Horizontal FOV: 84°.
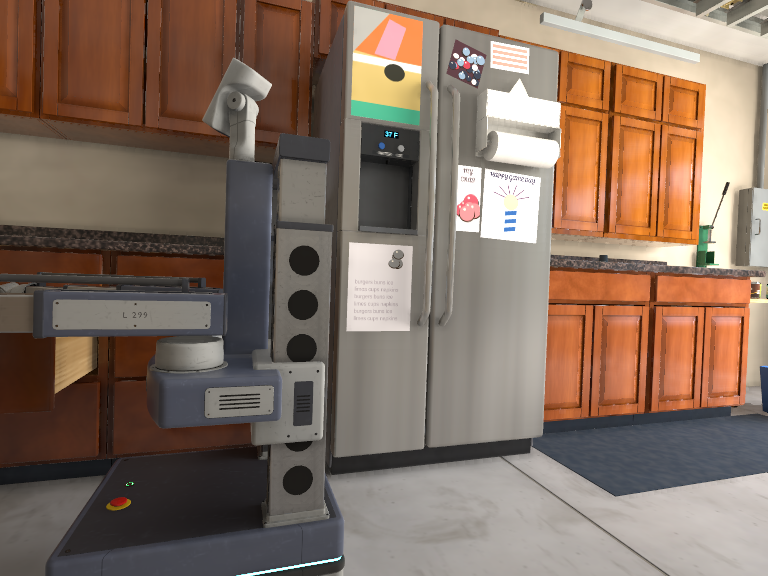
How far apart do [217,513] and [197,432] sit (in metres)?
0.80

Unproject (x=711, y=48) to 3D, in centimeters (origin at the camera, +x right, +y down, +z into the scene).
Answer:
(251.4, -183.8, 329.5)

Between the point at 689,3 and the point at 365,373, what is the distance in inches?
104.44

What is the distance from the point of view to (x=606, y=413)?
2298mm

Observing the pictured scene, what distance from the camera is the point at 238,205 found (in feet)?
3.43

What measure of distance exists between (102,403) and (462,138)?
5.671 ft

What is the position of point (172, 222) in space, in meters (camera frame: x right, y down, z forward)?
(-1.090, -0.338, 2.212)

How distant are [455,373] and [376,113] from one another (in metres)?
1.09

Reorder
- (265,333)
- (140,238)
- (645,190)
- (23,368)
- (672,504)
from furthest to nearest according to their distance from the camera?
1. (645,190)
2. (140,238)
3. (672,504)
4. (23,368)
5. (265,333)

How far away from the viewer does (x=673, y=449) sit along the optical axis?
6.935ft

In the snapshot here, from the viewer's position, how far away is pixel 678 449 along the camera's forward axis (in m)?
2.12

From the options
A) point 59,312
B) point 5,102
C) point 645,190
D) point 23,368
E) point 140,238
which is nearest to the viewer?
point 59,312

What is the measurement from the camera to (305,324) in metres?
0.93

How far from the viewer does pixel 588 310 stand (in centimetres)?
224.1

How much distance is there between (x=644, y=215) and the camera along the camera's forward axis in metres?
2.77

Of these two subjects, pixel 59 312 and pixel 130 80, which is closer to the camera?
pixel 59 312

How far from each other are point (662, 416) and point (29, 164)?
362.0 centimetres

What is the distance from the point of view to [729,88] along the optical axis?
342.5 centimetres

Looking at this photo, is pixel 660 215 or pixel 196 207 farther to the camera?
pixel 660 215

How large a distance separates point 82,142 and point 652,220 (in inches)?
129.76

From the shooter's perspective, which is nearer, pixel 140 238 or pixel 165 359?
pixel 165 359

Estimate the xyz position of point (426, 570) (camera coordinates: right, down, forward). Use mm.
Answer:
(117, 774, 1177)

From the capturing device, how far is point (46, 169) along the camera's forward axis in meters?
2.04
